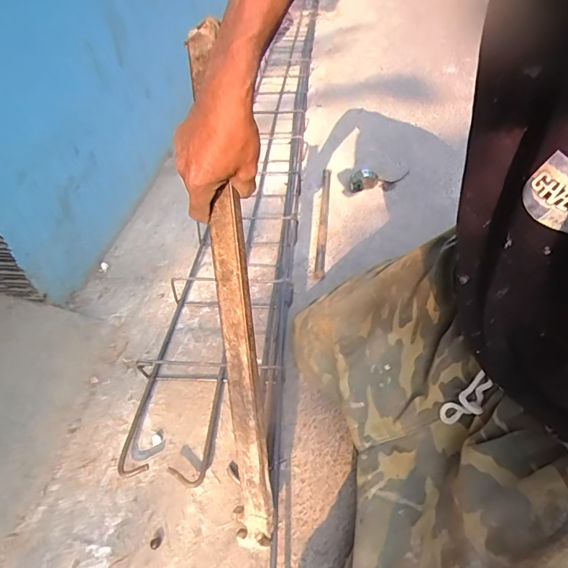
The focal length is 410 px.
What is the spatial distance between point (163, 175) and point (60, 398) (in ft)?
2.656

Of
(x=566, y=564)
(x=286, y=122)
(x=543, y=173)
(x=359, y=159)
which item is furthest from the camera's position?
(x=286, y=122)

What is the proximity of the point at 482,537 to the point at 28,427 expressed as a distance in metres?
0.667

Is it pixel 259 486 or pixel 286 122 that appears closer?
pixel 259 486

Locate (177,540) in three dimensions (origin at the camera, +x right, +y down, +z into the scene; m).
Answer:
(-0.148, 0.355, 0.568)

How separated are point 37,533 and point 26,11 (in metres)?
0.730

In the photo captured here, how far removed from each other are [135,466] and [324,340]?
0.352 meters

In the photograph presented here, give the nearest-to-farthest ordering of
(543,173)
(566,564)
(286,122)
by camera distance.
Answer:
(543,173) < (566,564) < (286,122)

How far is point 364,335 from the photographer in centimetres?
57.8

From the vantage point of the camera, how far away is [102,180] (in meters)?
1.326

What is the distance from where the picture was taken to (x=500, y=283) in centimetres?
28.9

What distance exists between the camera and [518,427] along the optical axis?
1.337 feet

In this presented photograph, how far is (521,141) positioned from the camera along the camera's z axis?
24.4cm

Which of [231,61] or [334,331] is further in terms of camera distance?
[334,331]

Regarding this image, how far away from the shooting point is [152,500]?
604 mm

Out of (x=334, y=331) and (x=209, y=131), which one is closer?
(x=209, y=131)

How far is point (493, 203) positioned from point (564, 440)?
234 mm

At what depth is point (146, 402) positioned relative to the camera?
713 mm

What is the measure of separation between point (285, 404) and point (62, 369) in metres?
0.410

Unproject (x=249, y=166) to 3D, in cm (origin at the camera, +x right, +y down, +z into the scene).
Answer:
(-3.3, -11.4, 39.9)

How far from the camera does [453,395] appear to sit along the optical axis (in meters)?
0.493

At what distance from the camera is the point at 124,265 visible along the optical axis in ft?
3.287

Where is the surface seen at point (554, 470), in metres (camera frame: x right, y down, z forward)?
(0.236, 0.163, 0.357)
